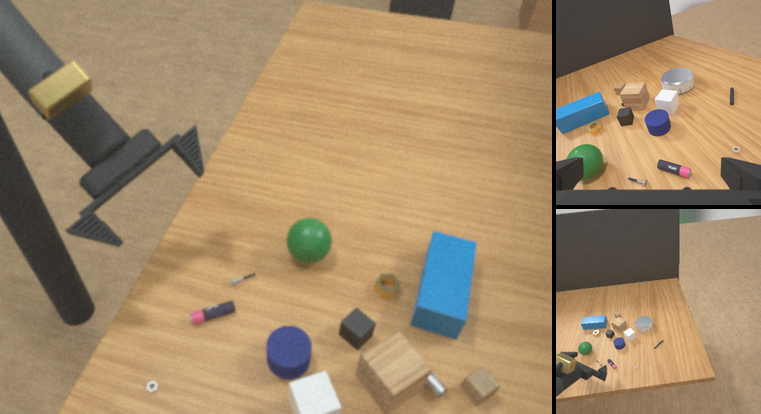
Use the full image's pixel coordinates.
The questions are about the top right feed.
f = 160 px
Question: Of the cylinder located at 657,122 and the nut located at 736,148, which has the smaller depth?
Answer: nut

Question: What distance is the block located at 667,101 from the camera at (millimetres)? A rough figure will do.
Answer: 332

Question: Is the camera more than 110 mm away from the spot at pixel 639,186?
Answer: yes

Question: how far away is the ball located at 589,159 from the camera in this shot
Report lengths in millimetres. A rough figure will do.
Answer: 245

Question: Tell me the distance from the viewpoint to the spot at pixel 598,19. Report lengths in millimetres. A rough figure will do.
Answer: 647

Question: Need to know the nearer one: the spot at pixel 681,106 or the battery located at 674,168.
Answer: battery located at 674,168

